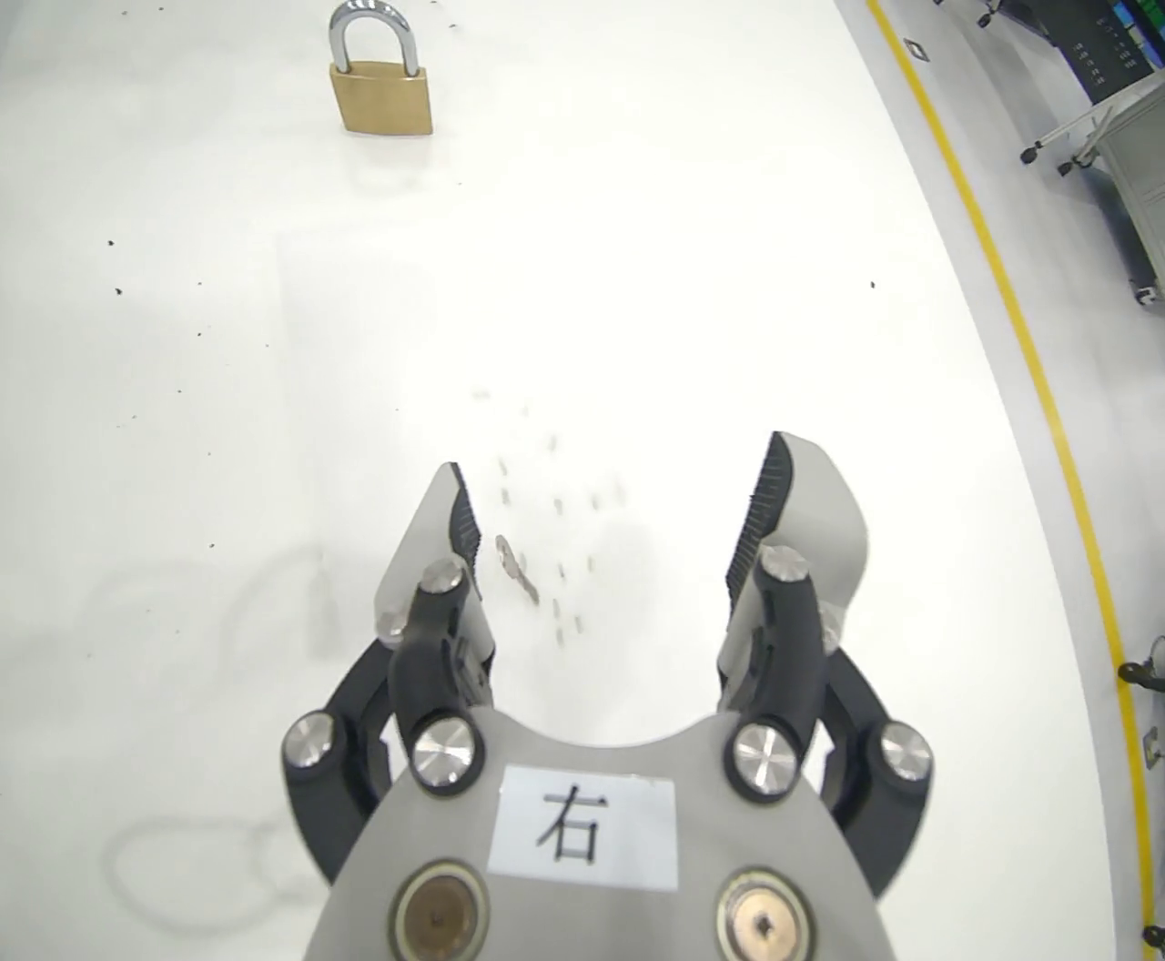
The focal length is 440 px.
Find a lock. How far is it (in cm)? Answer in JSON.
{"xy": [382, 93], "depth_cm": 20.5}
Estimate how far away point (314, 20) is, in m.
0.233
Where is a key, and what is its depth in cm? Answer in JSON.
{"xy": [517, 569], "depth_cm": 19.4}
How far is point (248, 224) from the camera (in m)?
0.200
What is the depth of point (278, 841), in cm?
15.1
